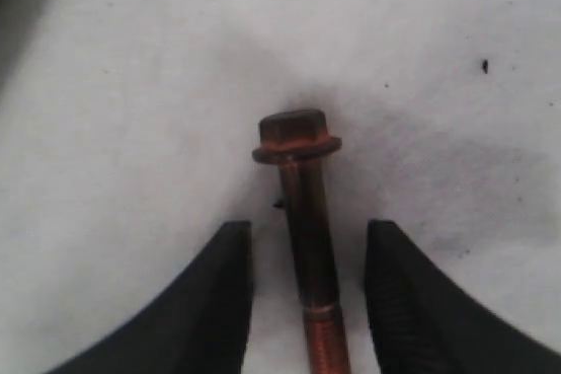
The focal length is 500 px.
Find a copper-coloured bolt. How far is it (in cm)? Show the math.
Pixel: (302, 209)
Edges: (295, 111), (306, 342)
Apparent span = √((306 − 295)² + (342 − 111)²) = 231 px
Actual span ≈ 5.4 cm
Depth = focal length × actual span ÷ apparent span = 500 × 5.4 ÷ 231 = 11.7 cm
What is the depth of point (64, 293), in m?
0.120
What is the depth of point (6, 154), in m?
0.117
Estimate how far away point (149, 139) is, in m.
0.119
